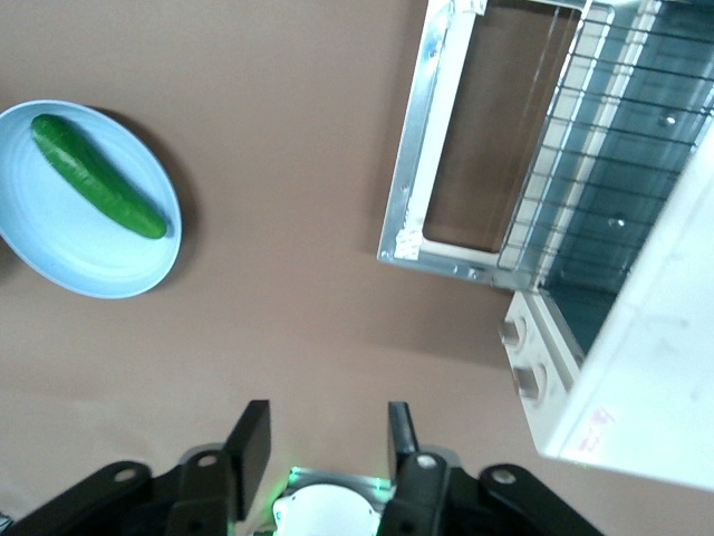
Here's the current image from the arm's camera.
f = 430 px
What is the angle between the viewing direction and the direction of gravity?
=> 27 degrees
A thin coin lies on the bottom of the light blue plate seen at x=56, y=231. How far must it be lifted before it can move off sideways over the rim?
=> 1.6 centimeters
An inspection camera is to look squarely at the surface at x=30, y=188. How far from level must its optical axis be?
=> 84 degrees
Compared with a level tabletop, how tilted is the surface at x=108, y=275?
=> 20 degrees
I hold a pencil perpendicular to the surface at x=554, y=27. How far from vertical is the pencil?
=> 1 degree
